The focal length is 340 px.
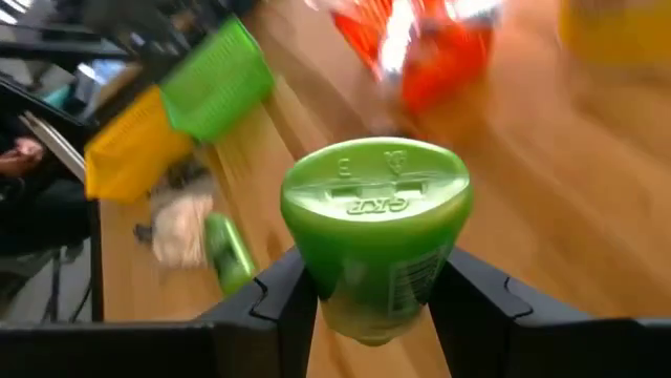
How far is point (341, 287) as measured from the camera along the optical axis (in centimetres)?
7.4

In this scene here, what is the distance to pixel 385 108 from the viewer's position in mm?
360

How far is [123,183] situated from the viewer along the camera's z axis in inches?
18.05

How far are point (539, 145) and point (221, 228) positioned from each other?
0.31 metres

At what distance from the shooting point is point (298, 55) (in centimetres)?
46.8

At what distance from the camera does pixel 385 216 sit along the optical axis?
6.2 centimetres

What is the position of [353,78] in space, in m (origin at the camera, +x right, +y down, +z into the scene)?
(0.014, -0.130, 0.401)

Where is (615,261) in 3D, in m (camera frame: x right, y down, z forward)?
(0.179, 0.048, 0.219)

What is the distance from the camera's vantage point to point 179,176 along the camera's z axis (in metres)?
0.44

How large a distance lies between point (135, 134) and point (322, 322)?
1.416 feet

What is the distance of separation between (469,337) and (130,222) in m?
0.52

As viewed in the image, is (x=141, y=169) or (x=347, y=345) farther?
(x=141, y=169)

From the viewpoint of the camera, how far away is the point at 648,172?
23.1 centimetres

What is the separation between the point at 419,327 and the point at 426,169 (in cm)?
21.8

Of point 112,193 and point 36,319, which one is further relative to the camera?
point 36,319

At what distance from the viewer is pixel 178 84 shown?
1.606 ft

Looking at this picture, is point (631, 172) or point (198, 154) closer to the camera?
point (631, 172)
